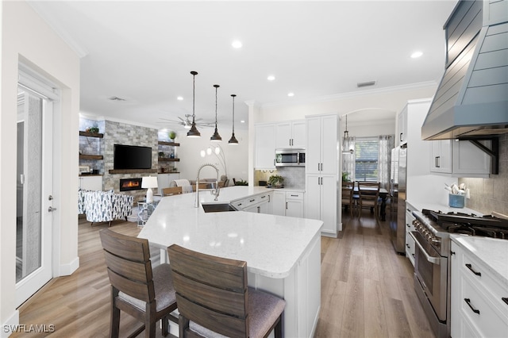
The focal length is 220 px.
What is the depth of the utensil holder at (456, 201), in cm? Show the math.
Edge pixels: (448, 201), (465, 201)
Physical size ≈ 20.0 cm
Apparent size = 465 − 448 = 17 px
Depth = focal length × physical size ÷ apparent size = 220 × 20.0 ÷ 17 = 258.8 cm
